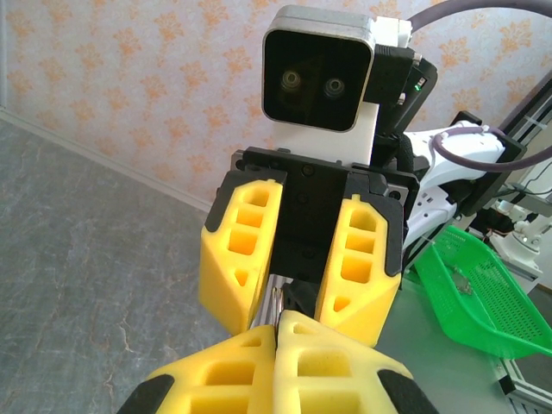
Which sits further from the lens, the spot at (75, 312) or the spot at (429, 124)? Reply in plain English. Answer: I think the spot at (429, 124).
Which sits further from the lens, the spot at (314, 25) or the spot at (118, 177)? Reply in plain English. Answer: I think the spot at (118, 177).
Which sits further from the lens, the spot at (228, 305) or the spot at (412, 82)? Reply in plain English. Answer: I think the spot at (412, 82).
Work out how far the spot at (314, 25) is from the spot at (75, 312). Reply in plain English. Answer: Estimated: 462 millimeters.
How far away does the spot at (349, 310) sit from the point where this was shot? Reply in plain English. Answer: It's roughly 107 millimeters from the lens.
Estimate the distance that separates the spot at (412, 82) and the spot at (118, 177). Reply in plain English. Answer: They're about 617 millimeters apart.
